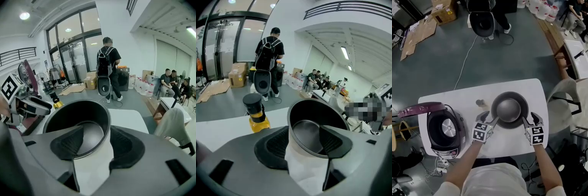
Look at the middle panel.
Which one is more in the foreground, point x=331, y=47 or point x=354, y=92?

point x=331, y=47

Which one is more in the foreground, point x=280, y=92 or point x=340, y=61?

point x=280, y=92

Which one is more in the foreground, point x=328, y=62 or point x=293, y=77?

point x=293, y=77

